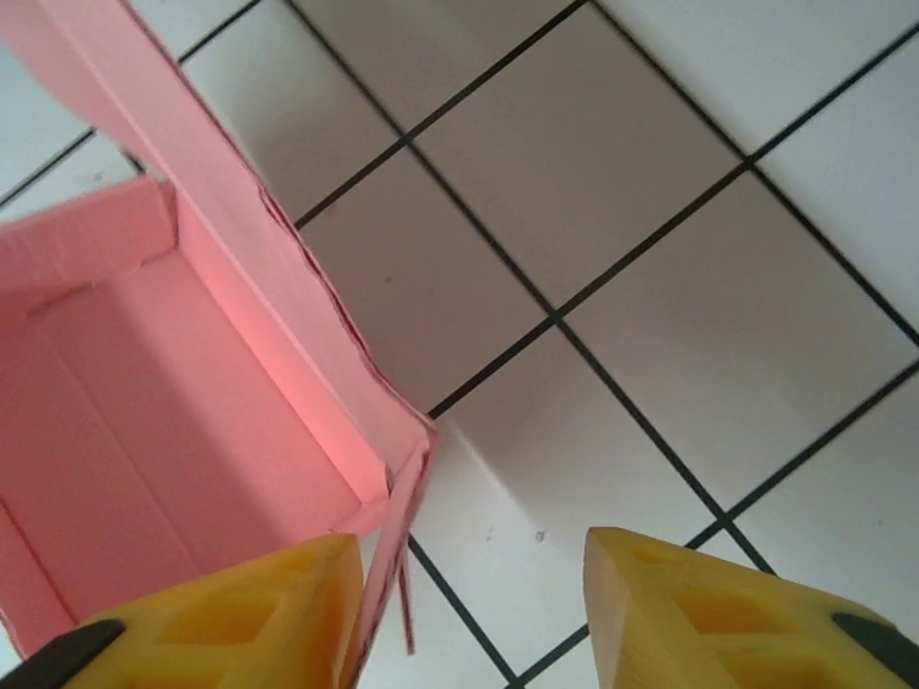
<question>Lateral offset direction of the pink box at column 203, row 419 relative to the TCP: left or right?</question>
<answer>left</answer>
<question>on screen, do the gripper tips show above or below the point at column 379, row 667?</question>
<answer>above</answer>
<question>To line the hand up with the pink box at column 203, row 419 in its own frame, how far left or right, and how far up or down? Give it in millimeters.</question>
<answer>left by 106 millimetres, then down by 55 millimetres</answer>
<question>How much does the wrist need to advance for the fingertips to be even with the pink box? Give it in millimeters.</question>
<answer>124 millimetres</answer>
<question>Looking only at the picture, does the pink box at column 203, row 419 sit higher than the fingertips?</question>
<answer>yes</answer>
